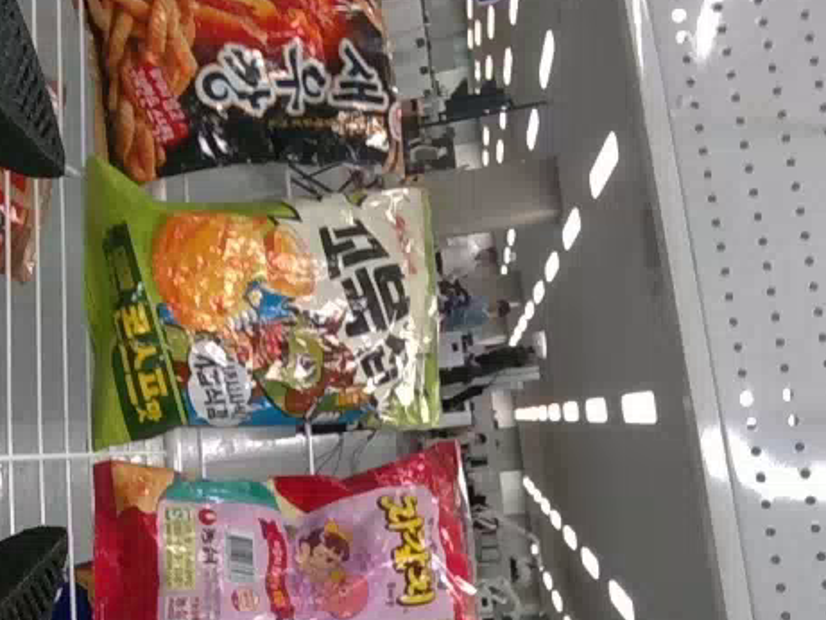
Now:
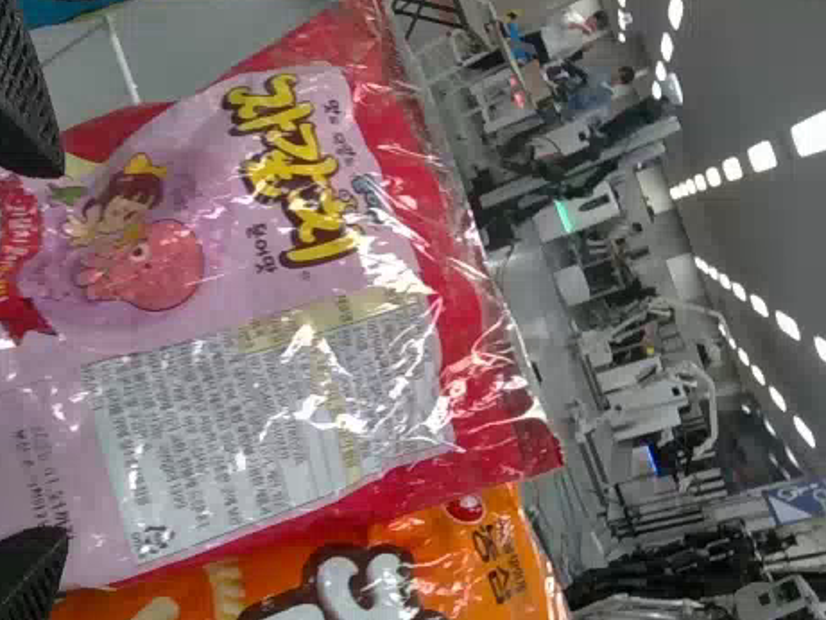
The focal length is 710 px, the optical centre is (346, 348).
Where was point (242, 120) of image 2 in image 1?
[391, 521]
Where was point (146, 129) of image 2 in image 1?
[335, 505]
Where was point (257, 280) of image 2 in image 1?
[385, 610]
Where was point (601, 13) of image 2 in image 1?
[493, 248]
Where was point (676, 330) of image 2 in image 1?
[496, 542]
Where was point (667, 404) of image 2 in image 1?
hidden
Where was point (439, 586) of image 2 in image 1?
out of view
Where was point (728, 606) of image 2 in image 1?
out of view
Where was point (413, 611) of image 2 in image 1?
out of view
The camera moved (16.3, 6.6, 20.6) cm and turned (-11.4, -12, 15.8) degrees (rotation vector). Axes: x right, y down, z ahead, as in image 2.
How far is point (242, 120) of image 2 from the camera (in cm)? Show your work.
Same point in image 1: (391, 521)
Lens distortion: small
Corrected for the turn = (391, 521) rotated by (11.4, 12, -15.8) degrees = (567, 342)
Shift in x = 567 − 242 = 325 px
Pixels from centre = 567 − 346 = 221 px
Depth = (focal length × move right − pixels from centre × move ahead) / shift = (710 × 16.3 − 221 × 20.6) / 325 = (11573 − 4552.6) / 325 = 7020.4 / 325 = 21.6 cm
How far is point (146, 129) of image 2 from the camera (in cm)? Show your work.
Same point in image 1: (335, 505)
Lens distortion: small
Corrected for the turn = (335, 505) rotated by (11.4, 12, -15.8) degrees = (507, 341)
Shift in x = 507 − 146 = 361 px
Pixels from centre = 507 − 346 = 161 px
Depth = (focal length × move right − pixels from centre × move ahead) / shift = (710 × 16.3 − 161 × 20.6) / 361 = (11573 − 3316.6) / 361 = 8256.4 / 361 = 22.9 cm
